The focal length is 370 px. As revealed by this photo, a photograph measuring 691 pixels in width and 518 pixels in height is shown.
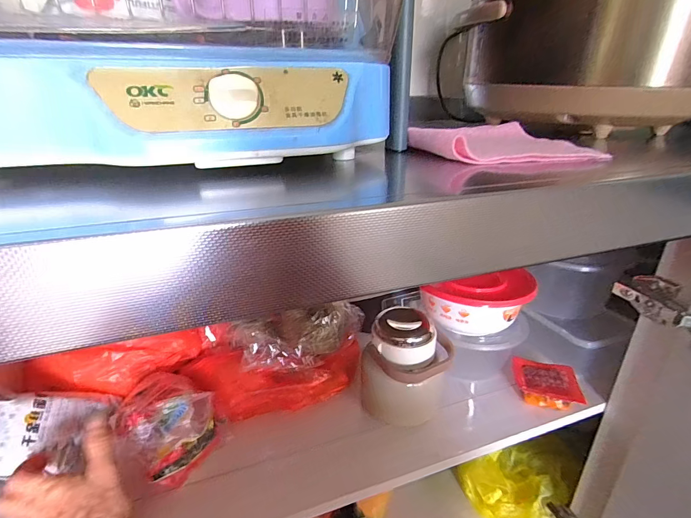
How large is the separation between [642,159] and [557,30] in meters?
0.22

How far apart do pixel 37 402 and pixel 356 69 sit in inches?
19.92

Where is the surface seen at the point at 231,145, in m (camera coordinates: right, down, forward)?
(-0.074, -0.073, 0.239)

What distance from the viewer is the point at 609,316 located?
0.62 meters

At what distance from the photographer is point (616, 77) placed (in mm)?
421

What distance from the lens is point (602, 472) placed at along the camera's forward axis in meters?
0.57

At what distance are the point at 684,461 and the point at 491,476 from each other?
1.019 ft

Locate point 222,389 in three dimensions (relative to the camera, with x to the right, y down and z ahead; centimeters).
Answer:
(-17.1, 18.2, 51.3)

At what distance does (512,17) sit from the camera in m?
0.53

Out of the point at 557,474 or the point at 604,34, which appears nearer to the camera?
the point at 604,34

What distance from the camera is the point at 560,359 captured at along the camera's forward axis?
1.937 feet

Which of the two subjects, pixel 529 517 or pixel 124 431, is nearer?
pixel 124 431

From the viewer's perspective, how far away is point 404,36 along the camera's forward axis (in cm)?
32.5

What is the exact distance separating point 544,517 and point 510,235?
513mm

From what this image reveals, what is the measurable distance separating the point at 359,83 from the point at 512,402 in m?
0.48

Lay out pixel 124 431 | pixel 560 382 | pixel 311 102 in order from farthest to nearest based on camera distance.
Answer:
pixel 560 382 > pixel 124 431 > pixel 311 102

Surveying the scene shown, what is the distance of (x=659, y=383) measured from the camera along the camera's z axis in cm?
46.6

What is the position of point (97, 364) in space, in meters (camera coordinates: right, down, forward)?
(-0.333, 0.142, 0.494)

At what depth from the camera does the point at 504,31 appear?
547 millimetres

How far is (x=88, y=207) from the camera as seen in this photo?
0.927 ft

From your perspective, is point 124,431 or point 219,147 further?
point 124,431

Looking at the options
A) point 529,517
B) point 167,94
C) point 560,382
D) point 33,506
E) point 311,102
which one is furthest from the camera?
point 529,517

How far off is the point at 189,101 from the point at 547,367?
1.872ft
